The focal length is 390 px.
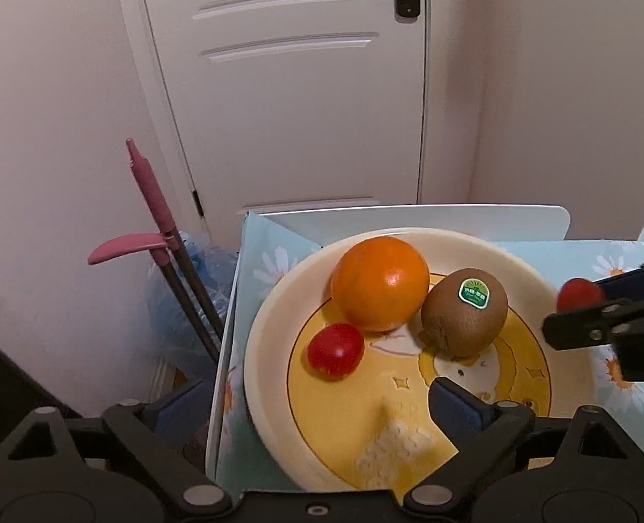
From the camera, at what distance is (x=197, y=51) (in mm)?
947

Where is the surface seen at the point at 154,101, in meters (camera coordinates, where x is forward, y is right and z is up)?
(1.025, -0.503, 0.497)

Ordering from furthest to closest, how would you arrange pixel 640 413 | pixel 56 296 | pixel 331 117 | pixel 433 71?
pixel 331 117, pixel 433 71, pixel 56 296, pixel 640 413

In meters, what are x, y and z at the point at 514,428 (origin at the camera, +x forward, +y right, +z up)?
(0.078, 0.047, -0.039)

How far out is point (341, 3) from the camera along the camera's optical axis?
34.41 inches

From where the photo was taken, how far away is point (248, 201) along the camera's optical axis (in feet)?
4.31

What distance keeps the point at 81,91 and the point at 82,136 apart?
10.8cm

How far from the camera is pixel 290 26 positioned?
91.8 centimetres

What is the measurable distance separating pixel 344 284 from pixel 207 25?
101.1 centimetres

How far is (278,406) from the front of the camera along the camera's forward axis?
0.638ft

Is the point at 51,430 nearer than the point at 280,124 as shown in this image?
Yes

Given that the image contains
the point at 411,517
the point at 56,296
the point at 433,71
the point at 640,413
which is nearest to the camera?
the point at 411,517

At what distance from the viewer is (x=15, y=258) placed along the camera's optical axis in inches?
19.77

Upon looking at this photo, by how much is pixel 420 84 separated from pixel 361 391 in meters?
1.05

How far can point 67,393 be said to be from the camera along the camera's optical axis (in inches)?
23.57

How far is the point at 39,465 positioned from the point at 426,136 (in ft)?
4.08

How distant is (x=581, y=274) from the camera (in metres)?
0.27

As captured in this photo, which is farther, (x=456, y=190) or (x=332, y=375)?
(x=456, y=190)

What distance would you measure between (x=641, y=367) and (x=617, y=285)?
0.257 feet

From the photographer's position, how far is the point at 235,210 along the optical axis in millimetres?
1340

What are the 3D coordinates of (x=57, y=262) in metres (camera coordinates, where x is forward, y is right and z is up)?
(0.623, -0.512, 0.010)

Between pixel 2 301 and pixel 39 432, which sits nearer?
pixel 39 432

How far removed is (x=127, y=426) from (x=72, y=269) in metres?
0.76
